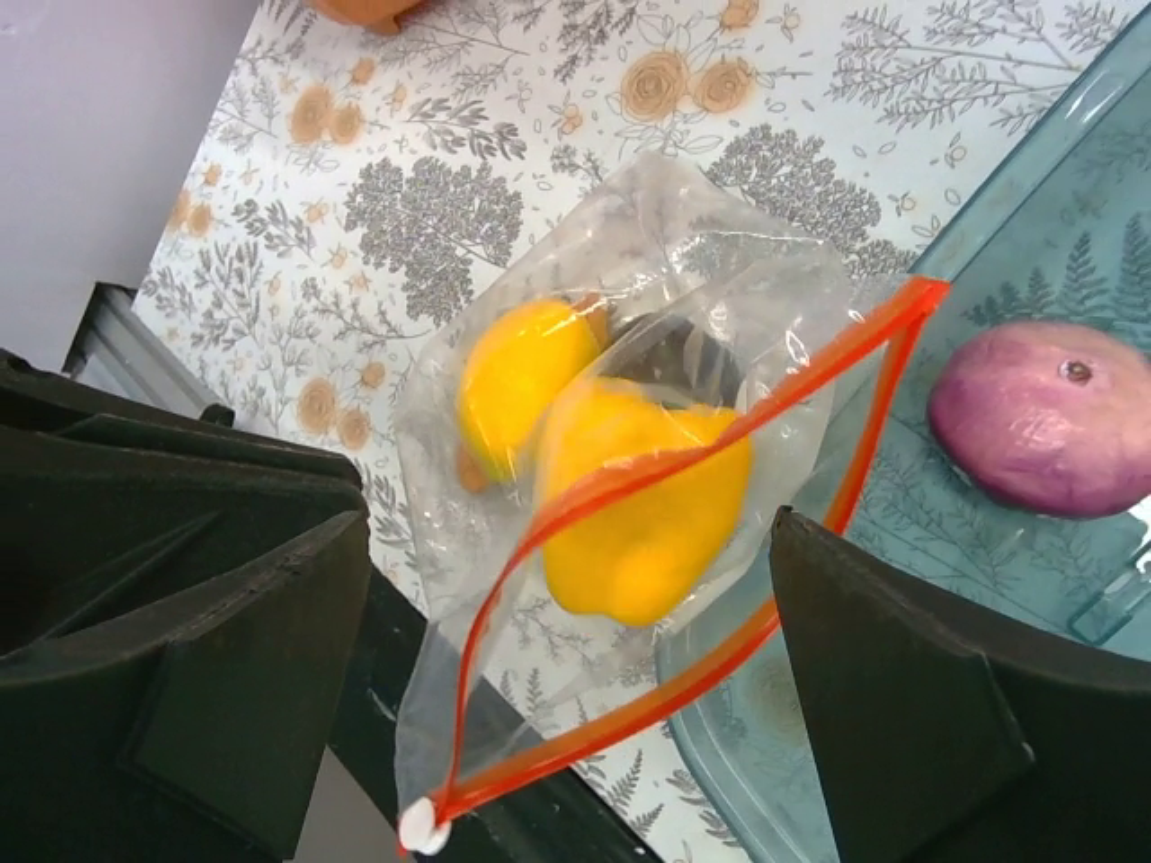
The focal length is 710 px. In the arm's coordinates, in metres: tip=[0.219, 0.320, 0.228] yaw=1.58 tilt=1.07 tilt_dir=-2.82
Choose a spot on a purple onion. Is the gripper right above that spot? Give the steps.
Purple onion: pixel (1040, 403)
Where the gripper would land: (730, 527)
Error right in the picture ≈ 0.095 m
Error up in the picture ≈ 0.041 m
Picture right, in the arm's axes = (cos(yaw), sin(yaw)) = (cos(1.58), sin(1.58)) = (-0.009, 1.000)
Picture up, in the arm's axes = (-sin(yaw), cos(yaw)) = (-1.000, -0.009)
Move = error right * picture right + error up * picture up = 0.095 * (-0.009, 1.000) + 0.041 * (-1.000, -0.009) = (-0.042, 0.095) m
New position = tip + move = (0.219, 0.320) + (-0.042, 0.095) = (0.177, 0.415) m
Distance to move = sqrt((-0.042)^2 + 0.095^2) = 0.104 m
Lined up (within 0.02 m)? 0.104 >= 0.02, so no
